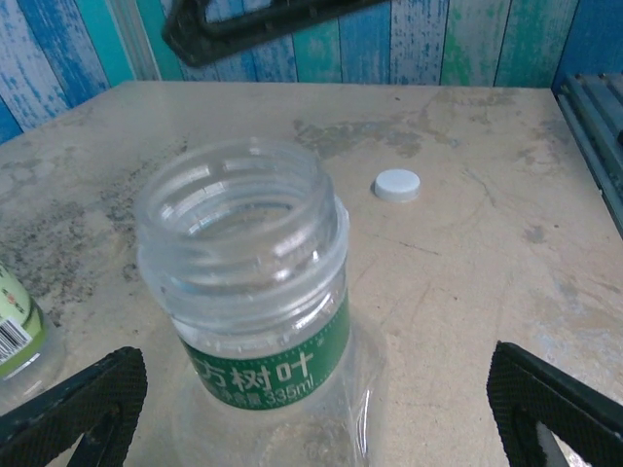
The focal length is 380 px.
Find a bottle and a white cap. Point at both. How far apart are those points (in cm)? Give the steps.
Bottle: at (31, 345), depth ≈ 20.1 cm
White cap: at (396, 185), depth ≈ 33.7 cm
Gap in the image plane ≈ 24.7 cm
Depth gap = 33.7 − 20.1 = 13.6 cm
Distance = √(gap in the image plane² + depth gap²) = √(24.7² + 13.6²) = 28.2 cm
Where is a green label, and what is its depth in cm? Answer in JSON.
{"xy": [22, 328], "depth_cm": 19.5}
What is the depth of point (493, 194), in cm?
33.3
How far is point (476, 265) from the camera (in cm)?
26.8
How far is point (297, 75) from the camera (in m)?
0.669
